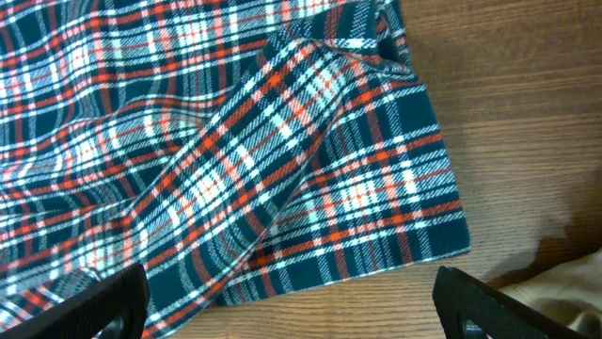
Find the real distance, not the image one, between the spot at pixel (21, 304) and the spot at pixel (456, 312). Use inches.
=> about 11.9 in
Distance of the spot at pixel (208, 186) from the lens? Use inches.
=> about 7.9 in
Is the spot at pixel (456, 312) in front of the spot at pixel (239, 101), as seen from the camera? Reply YES or NO.
=> YES
How far off is the spot at pixel (166, 281) from whoever took this picture? Use inches.
=> about 8.0 in
